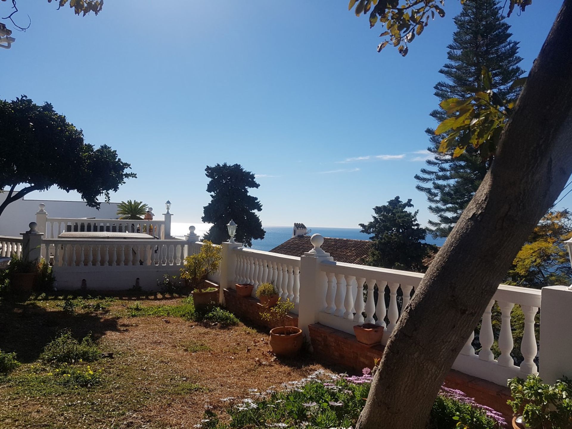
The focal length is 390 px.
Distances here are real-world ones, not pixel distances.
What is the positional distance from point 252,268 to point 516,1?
5171mm

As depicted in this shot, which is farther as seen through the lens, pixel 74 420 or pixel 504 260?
pixel 74 420

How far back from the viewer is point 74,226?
13.2m

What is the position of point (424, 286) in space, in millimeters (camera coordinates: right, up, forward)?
(564, -295, 1614)

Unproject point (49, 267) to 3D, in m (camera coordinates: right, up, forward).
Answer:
(-5.15, -1.15, 8.61)

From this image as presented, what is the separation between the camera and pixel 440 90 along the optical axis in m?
19.0

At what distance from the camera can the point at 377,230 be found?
56.3 feet

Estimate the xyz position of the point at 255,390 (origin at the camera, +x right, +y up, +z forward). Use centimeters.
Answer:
(-27, -153, 345)

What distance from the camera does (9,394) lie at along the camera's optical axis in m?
3.20

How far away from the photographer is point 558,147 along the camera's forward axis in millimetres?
1432

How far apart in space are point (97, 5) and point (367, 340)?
4120 mm

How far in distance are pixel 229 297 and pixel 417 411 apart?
573 centimetres

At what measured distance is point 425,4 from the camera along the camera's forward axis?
3.41 m

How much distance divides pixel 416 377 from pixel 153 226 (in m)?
13.2

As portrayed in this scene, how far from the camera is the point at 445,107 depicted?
6.02 ft

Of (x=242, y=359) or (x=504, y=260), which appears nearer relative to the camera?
(x=504, y=260)

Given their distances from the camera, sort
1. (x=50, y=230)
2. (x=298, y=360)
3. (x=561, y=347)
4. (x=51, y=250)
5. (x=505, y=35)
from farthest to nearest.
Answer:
(x=505, y=35)
(x=50, y=230)
(x=51, y=250)
(x=298, y=360)
(x=561, y=347)

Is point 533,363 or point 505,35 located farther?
point 505,35

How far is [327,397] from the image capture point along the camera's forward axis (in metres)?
2.81

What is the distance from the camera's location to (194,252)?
9.95 m

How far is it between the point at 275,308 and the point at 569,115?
4333 millimetres

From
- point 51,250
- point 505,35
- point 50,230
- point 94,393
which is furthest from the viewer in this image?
point 505,35

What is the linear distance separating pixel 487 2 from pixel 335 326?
62.6 feet
